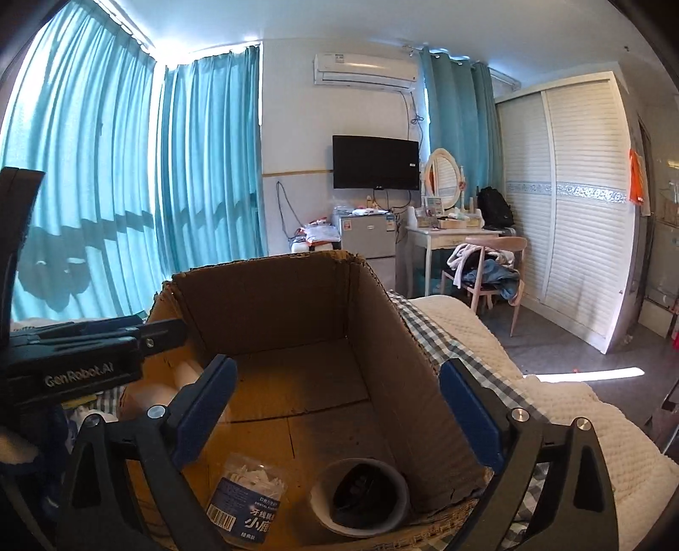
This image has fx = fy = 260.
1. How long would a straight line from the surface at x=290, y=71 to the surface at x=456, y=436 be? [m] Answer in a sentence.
distance from the surface at x=290, y=71 to the surface at x=456, y=436 is roughly 2.41 m
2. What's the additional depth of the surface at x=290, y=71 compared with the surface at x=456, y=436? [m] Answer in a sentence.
Taking the surface at x=456, y=436 as the reference, the surface at x=290, y=71 is farther away by 1.47 m.
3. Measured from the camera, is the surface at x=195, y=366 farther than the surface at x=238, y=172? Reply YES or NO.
NO
